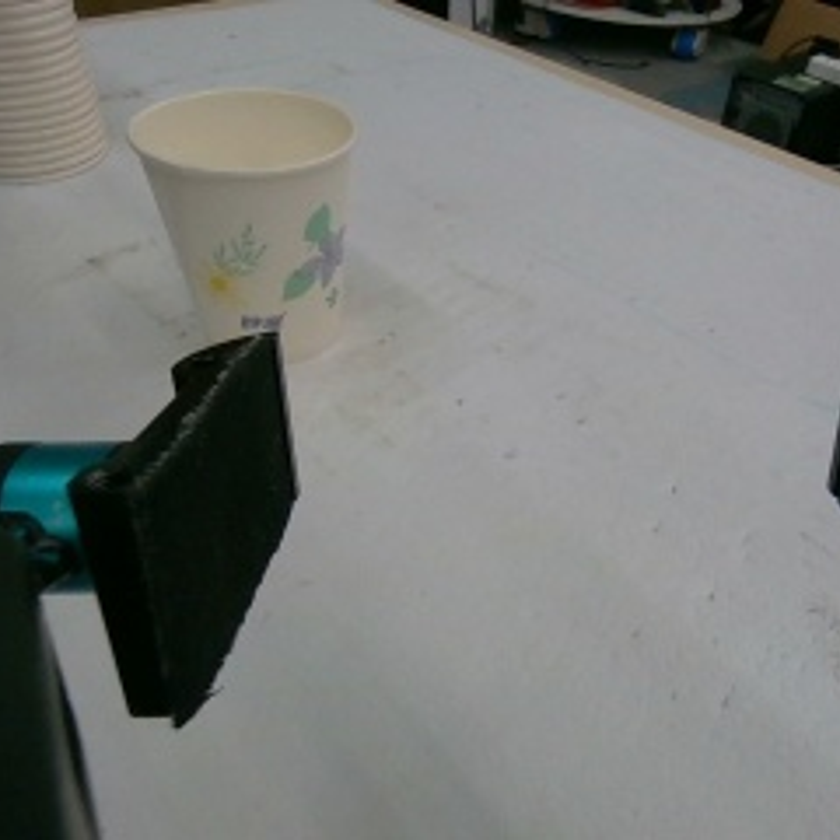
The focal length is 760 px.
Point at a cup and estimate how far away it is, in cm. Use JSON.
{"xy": [253, 211], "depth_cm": 23.5}
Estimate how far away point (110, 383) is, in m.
0.271
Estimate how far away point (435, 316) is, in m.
0.318
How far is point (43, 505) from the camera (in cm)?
7.7
